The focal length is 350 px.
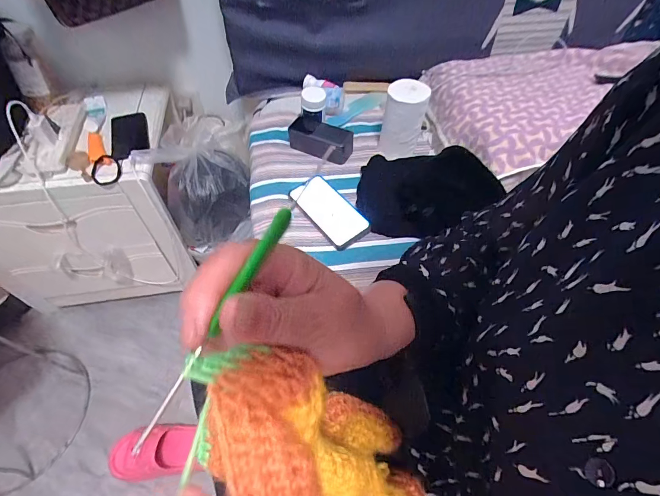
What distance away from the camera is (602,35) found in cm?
101.3

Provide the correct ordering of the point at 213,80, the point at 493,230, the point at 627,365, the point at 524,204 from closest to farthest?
the point at 627,365, the point at 524,204, the point at 493,230, the point at 213,80

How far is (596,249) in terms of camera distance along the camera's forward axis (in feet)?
0.60

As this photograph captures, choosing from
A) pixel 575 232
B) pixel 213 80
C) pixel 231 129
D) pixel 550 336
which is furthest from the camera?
pixel 213 80

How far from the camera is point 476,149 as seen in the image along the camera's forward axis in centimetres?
64.0

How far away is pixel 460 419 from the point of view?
10.47 inches

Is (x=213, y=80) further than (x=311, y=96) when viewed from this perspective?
Yes

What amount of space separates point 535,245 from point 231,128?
92.5 centimetres

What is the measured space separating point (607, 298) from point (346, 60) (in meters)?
0.94

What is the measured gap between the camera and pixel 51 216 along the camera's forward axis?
33.16 inches

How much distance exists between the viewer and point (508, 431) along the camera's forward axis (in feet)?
0.62

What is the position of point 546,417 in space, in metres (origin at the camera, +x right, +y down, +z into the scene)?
(0.108, 0.084, 0.174)

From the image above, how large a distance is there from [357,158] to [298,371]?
0.64 metres

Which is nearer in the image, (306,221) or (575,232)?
(575,232)

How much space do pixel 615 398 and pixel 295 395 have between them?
14.5 cm

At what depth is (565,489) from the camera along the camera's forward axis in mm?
160

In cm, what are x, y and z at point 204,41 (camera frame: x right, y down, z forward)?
(-36.9, -60.6, 102.4)

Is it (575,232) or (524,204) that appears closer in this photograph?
(575,232)

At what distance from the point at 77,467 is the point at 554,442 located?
1121 millimetres

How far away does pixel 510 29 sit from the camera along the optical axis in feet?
3.06

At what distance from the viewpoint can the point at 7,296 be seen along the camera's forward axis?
107.3 cm

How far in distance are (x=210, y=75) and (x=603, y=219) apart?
4.044 ft

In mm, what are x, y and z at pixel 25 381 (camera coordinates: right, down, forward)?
(-870, 380, 997)
